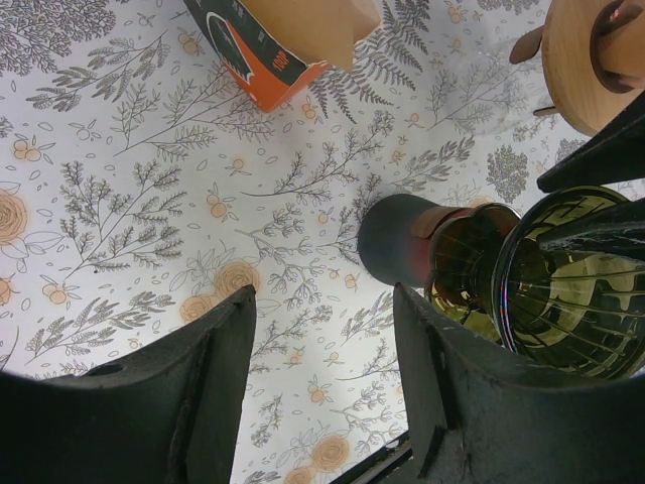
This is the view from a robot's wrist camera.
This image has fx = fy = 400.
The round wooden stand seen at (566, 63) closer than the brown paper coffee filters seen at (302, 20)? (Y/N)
N
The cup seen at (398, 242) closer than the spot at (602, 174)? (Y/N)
N
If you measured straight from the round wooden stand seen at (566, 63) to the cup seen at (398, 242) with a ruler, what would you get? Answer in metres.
It's about 0.168 m.
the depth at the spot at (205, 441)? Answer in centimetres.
The camera is 8.7 cm from the spot at (205, 441).
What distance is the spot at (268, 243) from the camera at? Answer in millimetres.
352 mm from the camera.
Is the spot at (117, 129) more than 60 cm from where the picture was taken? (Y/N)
N
